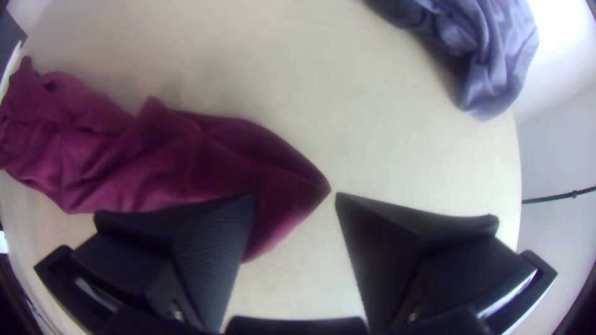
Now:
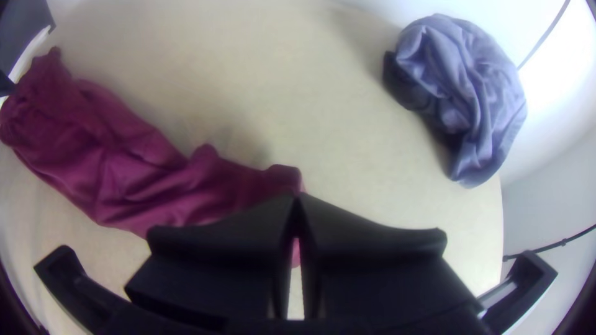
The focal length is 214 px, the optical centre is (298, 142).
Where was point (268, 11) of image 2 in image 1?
out of view
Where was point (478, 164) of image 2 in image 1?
[492, 91]
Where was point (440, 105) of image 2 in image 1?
[438, 21]
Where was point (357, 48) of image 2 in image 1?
out of view
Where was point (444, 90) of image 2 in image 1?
[441, 5]
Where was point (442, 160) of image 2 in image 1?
[449, 86]
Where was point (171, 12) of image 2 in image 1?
out of view
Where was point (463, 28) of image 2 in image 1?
out of view
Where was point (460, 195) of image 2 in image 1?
[474, 129]
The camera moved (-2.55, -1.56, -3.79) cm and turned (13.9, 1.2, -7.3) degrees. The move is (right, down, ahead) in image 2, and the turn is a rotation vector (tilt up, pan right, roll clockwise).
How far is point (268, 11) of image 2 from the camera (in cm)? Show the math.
Match in image 1: out of view, so can't triangulate
Estimated depth ≈ 29.3 cm
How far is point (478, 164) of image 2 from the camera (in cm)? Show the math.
Match in image 1: (492, 91)
Lens distortion: too large to triangulate
Estimated depth ≈ 17.8 cm
